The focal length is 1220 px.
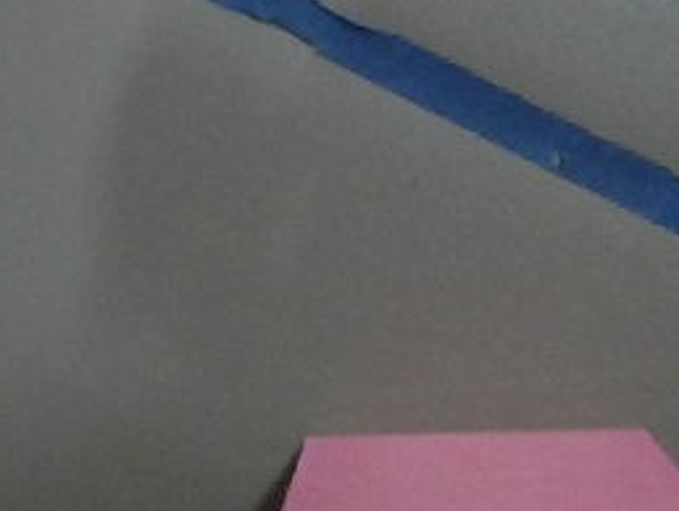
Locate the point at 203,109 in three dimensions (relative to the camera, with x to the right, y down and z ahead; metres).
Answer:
(-0.025, -0.027, 0.223)

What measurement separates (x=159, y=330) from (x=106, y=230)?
2.1 cm

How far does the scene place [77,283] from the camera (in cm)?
22.7

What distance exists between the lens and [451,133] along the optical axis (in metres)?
0.22

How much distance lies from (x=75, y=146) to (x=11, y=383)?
0.147ft

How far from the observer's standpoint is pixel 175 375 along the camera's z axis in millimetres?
227

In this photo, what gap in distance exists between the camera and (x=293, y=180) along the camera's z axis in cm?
22.2

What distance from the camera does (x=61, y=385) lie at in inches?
9.02

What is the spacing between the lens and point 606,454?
206 mm

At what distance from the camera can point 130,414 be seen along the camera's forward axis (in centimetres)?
22.9

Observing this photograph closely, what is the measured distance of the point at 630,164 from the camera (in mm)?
218

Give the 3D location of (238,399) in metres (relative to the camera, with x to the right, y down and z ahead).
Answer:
(-0.018, 0.026, 0.227)

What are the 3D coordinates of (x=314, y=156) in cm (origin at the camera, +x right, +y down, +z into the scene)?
(-0.5, -1.8, 22.2)

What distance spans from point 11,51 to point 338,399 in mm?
87

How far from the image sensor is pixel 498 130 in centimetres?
21.9
